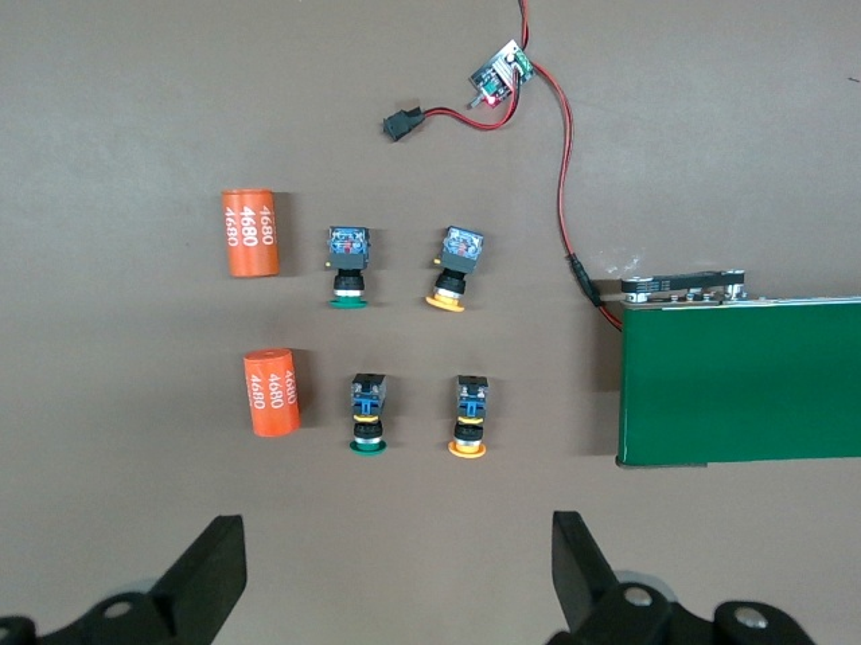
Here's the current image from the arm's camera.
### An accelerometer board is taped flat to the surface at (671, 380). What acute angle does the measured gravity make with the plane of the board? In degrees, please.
88 degrees

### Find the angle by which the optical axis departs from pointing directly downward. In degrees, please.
11 degrees

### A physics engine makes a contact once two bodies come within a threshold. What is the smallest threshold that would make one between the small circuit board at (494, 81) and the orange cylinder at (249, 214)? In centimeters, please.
20.1 cm

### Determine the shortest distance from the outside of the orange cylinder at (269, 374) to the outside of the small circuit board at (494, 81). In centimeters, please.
28.9 cm

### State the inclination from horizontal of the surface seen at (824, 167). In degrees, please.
0 degrees

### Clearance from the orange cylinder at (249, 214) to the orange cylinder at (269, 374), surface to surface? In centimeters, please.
7.3 cm

